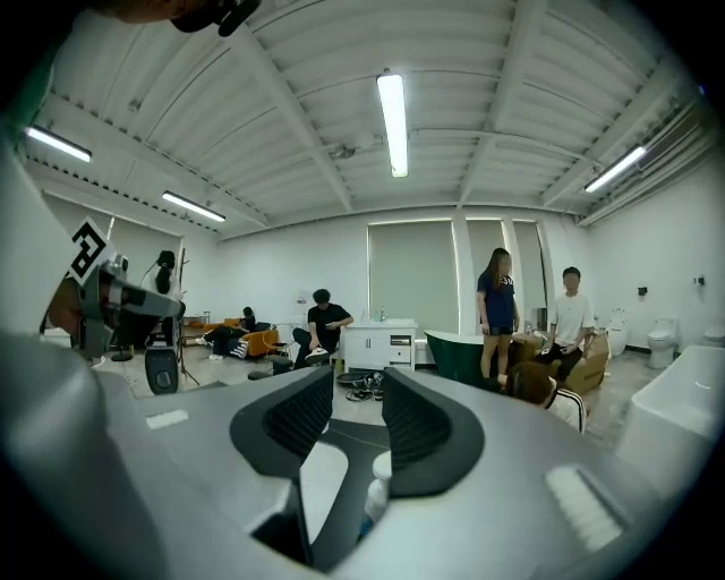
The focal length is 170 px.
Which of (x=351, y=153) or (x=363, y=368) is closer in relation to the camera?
(x=351, y=153)

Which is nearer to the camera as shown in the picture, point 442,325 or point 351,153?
point 351,153

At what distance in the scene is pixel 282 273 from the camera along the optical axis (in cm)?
336.3

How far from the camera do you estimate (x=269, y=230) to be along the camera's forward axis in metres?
3.583

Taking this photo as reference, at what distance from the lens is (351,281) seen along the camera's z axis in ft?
10.034

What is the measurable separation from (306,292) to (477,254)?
10.272 ft

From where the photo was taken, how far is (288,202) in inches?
112.22

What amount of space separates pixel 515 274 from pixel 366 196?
2903 millimetres

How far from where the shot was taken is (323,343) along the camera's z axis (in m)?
2.195

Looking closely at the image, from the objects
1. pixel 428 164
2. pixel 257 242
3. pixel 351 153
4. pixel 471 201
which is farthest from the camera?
pixel 257 242

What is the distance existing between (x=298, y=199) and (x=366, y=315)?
236.0 centimetres

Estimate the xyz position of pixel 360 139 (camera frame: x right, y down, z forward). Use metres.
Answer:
(0.029, -1.363, 1.352)

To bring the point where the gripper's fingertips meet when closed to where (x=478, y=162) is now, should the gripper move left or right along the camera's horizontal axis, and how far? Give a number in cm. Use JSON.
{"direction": "right", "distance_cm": 146.4}

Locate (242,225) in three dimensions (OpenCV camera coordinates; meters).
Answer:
(-2.744, -1.382, 3.564)

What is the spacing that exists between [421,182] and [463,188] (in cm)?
64.9

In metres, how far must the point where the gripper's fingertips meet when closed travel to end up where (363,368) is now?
2.453

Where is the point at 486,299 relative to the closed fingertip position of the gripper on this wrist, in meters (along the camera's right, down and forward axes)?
(1.372, 0.116, 1.469)

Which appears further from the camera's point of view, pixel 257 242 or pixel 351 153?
pixel 257 242

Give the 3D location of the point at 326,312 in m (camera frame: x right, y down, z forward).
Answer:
(-0.427, 0.390, 2.325)

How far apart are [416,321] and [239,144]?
139.81 inches

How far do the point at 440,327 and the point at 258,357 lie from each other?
3.301m

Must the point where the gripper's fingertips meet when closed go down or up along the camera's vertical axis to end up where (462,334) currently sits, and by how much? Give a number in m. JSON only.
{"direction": "down", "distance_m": 0.743}

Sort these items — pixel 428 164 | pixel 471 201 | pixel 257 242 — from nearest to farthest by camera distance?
pixel 428 164
pixel 471 201
pixel 257 242

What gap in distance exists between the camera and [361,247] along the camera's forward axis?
10.120 feet

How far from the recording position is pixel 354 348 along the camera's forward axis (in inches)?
91.58

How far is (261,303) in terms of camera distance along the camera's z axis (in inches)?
134.00

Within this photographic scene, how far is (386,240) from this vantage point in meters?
3.035
